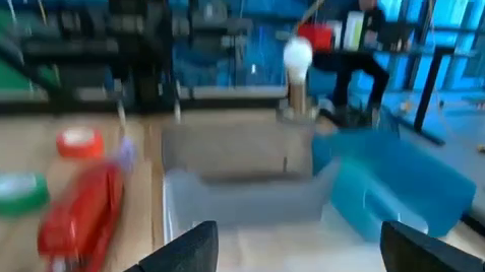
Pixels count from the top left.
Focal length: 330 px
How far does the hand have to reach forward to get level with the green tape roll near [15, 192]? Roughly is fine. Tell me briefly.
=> 24 cm in the pointing direction.
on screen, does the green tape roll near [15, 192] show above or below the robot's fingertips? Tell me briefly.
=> In the photo, the green tape roll near [15, 192] is above the robot's fingertips.
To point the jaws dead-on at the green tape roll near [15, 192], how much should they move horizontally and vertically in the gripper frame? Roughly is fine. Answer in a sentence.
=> You'd move 30 cm left and 9 cm down.
